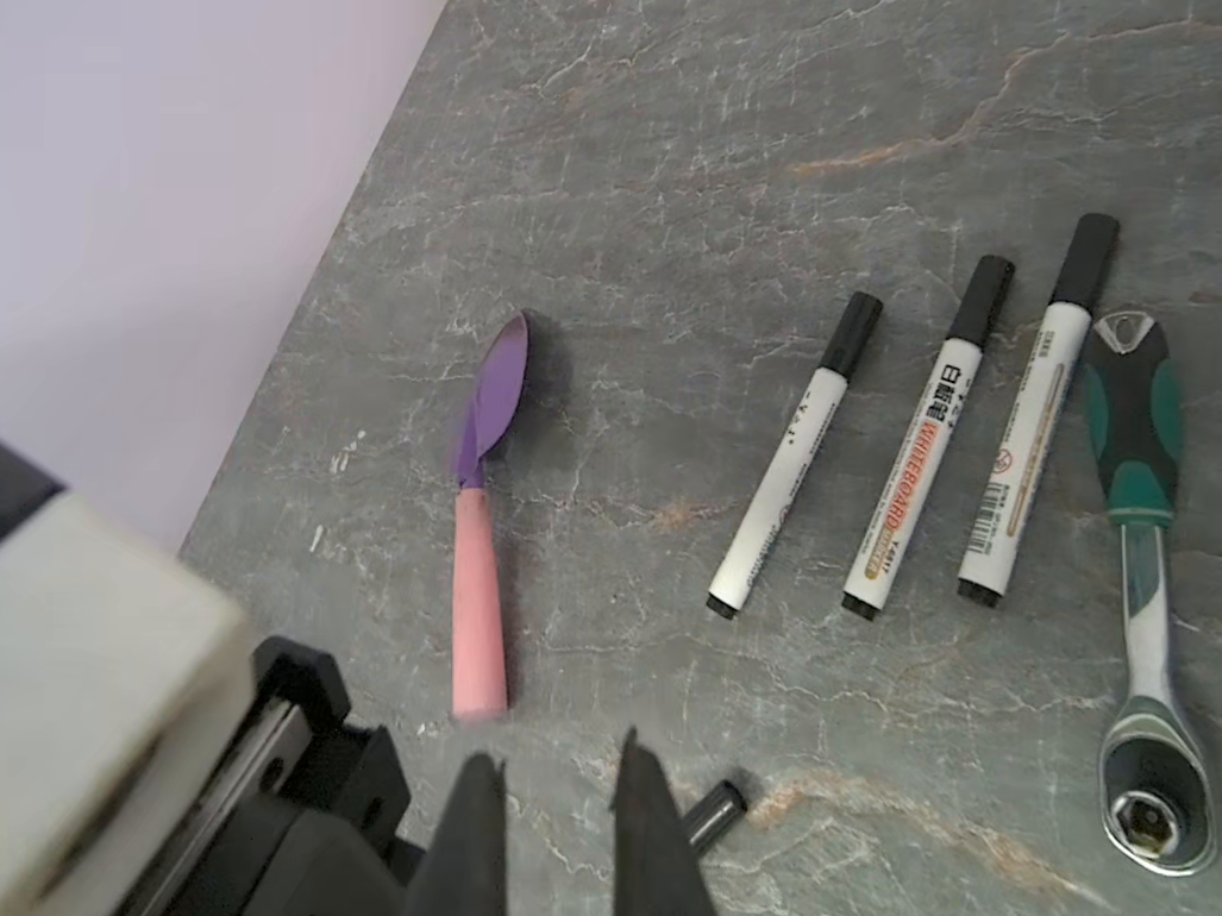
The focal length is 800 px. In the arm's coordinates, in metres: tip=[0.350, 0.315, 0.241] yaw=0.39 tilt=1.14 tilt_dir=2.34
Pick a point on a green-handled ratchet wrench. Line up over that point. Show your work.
Green-handled ratchet wrench: at (1154, 763)
Where the gripper would land: (1003, 847)
Offset right in the picture ~ 0.046 m
Offset up in the picture ~ 0.018 m
Picture right, in the arm's axes = (cos(yaw), sin(yaw)) = (cos(0.39), sin(0.39)) = (0.925, 0.380)
Picture up, in the arm's axes = (-sin(yaw), cos(yaw)) = (-0.380, 0.925)
Move = offset right * picture right + offset up * picture up = 0.046 * (0.925, 0.380) + 0.018 * (-0.380, 0.925) = (0.036, 0.034) m
Goal = tip + move = (0.350, 0.315) + (0.036, 0.034) = (0.386, 0.349) m
Length of the move = sqrt(0.036**2 + 0.034**2) = 0.050 m
Lined up to begin with (within 0.02 m)? 0.050 >= 0.02, so no
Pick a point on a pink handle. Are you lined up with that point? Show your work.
Pink handle: at (481, 663)
Where the gripper would land: (1003, 847)
Offset right in the picture ~ -0.202 m
Offset up in the picture ~ 0.069 m
Picture right, in the arm's axes = (cos(yaw), sin(yaw)) = (cos(0.39), sin(0.39)) = (0.925, 0.380)
Picture up, in the arm's axes = (-sin(yaw), cos(yaw)) = (-0.380, 0.925)
Move = offset right * picture right + offset up * picture up = -0.202 * (0.925, 0.380) + 0.069 * (-0.380, 0.925) = (-0.213, -0.013) m
Goal = tip + move = (0.350, 0.315) + (-0.213, -0.013) = (0.137, 0.302) m
Length of the move = sqrt((-0.213)**2 + (-0.013)**2) = 0.213 m
Lined up (within 0.02 m)? 0.213 >= 0.02, so no
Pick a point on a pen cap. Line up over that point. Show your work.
Pen cap: at (1083, 271)
Where the gripper would land: (1003, 847)
Offset right in the picture ~ 0.071 m
Offset up in the picture ~ 0.167 m
Picture right, in the arm's axes = (cos(yaw), sin(yaw)) = (cos(0.39), sin(0.39)) = (0.925, 0.380)
Picture up, in the arm's axes = (-sin(yaw), cos(yaw)) = (-0.380, 0.925)
Move = offset right * picture right + offset up * picture up = 0.071 * (0.925, 0.380) + 0.167 * (-0.380, 0.925) = (0.002, 0.181) m
Goal = tip + move = (0.350, 0.315) + (0.002, 0.181) = (0.352, 0.496) m
Length of the move = sqrt(0.002**2 + 0.181**2) = 0.181 m
Lined up to begin with (within 0.02 m)? 0.181 >= 0.02, so no
